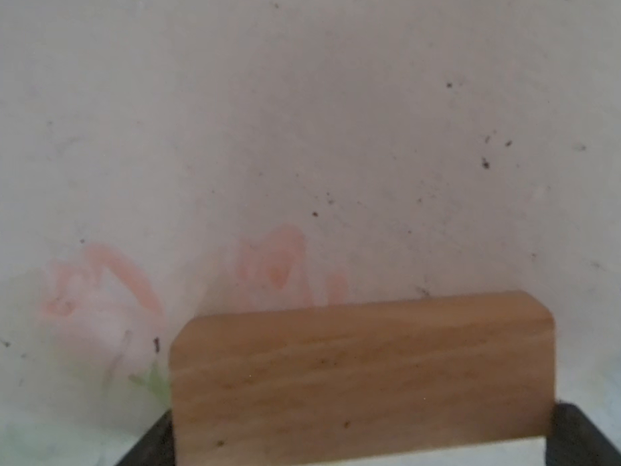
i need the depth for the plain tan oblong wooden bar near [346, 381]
8.7 cm
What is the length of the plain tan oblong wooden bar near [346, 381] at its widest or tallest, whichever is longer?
7.4 cm
